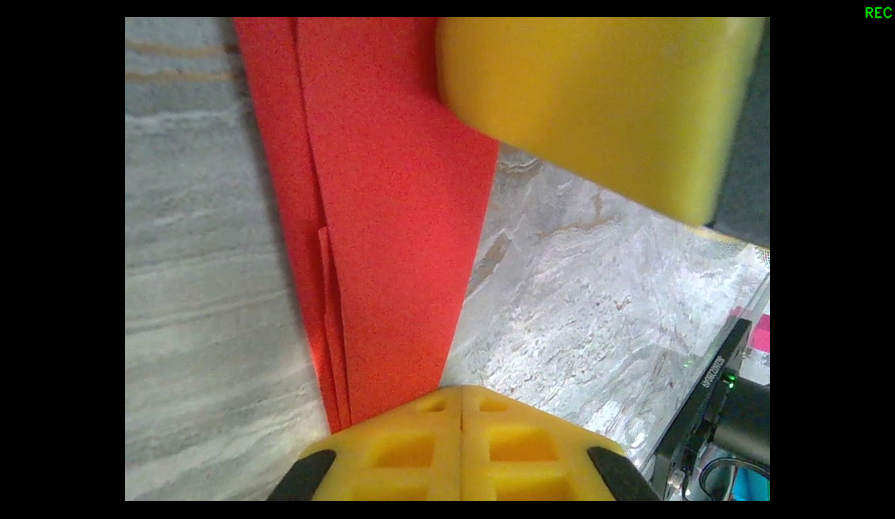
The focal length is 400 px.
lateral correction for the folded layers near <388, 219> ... left
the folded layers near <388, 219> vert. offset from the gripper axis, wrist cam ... up 2.0 inches
